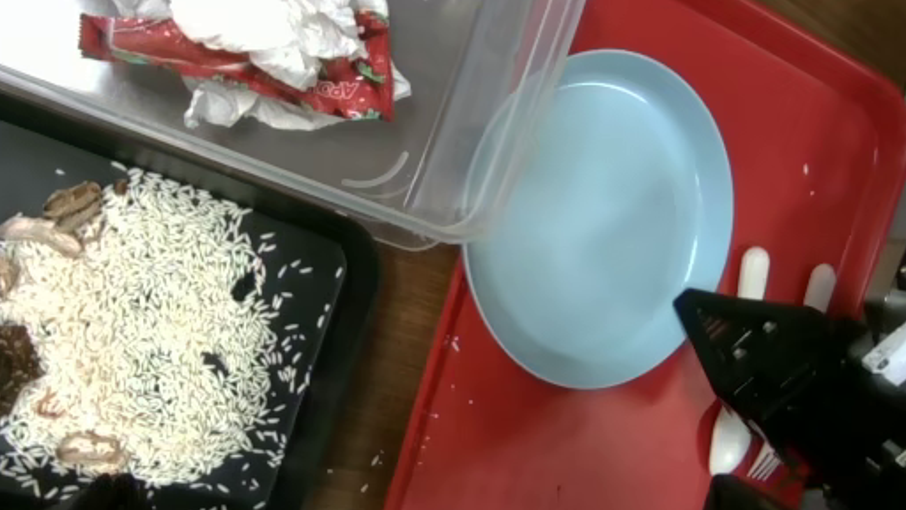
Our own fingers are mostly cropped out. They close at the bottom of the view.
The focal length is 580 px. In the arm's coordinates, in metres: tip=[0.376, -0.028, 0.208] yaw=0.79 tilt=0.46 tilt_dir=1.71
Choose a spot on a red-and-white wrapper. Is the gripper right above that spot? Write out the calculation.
Red-and-white wrapper: at (367, 91)
Spot straight below the gripper: (308, 327)
Error right in the picture ≈ 0.027 m
Error up in the picture ≈ 0.117 m
Picture right, in the arm's axes = (cos(yaw), sin(yaw)) = (cos(0.79), sin(0.79)) = (0.704, 0.710)
Picture up, in the arm's axes = (-sin(yaw), cos(yaw)) = (-0.710, 0.704)
Move = error right × picture right + error up × picture up = 0.027 × (0.704, 0.710) + 0.117 × (-0.710, 0.704) = (-0.064, 0.102) m
Target = tip + move = (0.376, -0.028) + (-0.064, 0.102) = (0.312, 0.074) m
Distance to move = √((-0.064)² + 0.102²) = 0.120 m
Lined up (within 0.02 m)? 0.120 ≥ 0.02, so no
